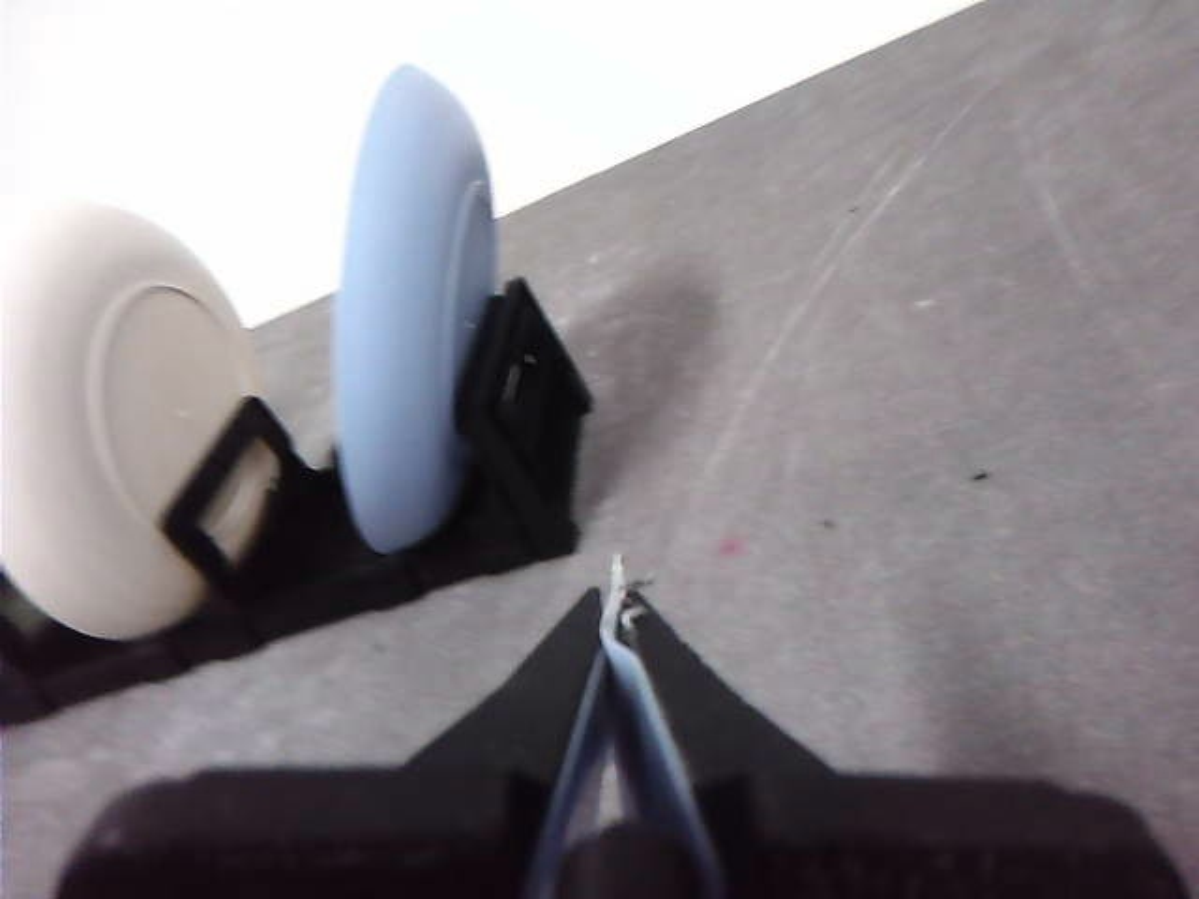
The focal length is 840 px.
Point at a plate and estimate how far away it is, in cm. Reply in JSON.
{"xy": [418, 272], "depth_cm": 29.0}
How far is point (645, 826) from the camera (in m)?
0.095
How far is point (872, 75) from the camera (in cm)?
63.7
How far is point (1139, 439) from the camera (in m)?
0.272
